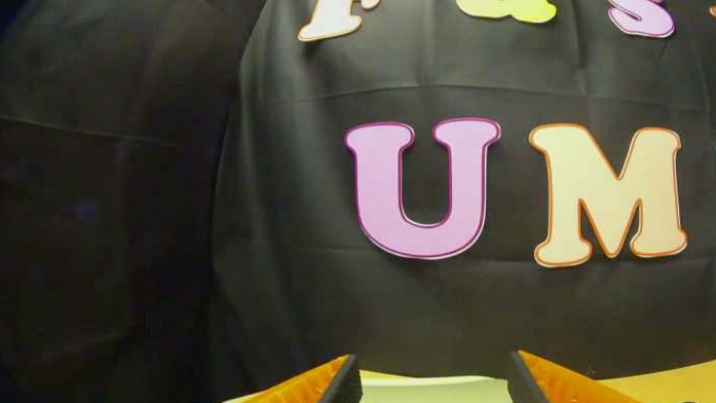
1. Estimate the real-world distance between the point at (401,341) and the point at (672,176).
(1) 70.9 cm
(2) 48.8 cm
(1) 70.9 cm
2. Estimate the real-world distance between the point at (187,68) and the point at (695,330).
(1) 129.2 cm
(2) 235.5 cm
(1) 129.2 cm
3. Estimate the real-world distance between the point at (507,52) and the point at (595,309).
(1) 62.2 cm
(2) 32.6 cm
(1) 62.2 cm
